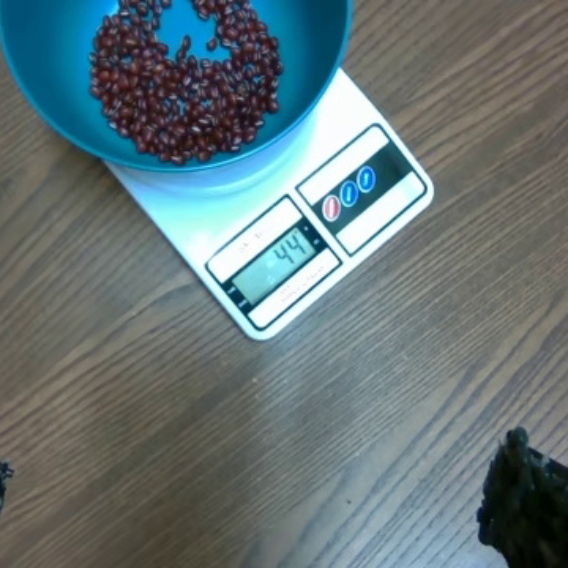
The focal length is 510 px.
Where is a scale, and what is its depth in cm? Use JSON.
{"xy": [276, 220], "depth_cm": 31.4}
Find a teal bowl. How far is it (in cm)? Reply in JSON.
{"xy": [46, 26], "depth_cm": 26.7}
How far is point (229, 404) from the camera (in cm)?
32.6
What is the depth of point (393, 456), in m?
0.327
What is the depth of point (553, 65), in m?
0.351
